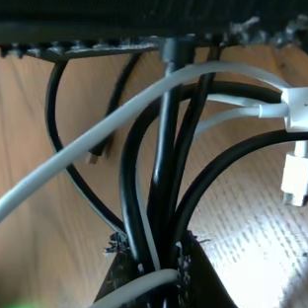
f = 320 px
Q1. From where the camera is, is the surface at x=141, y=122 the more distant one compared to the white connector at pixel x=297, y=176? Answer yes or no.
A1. No.

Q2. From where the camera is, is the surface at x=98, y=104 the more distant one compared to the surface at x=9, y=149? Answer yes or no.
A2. No.

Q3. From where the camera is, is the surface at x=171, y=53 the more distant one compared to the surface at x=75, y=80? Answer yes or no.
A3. No.

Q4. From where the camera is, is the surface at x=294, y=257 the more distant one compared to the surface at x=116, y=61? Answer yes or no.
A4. No.

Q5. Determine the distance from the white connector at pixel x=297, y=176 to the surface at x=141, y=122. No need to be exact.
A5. About 7 centimetres.

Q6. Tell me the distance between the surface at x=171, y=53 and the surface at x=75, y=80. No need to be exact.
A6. About 20 centimetres.

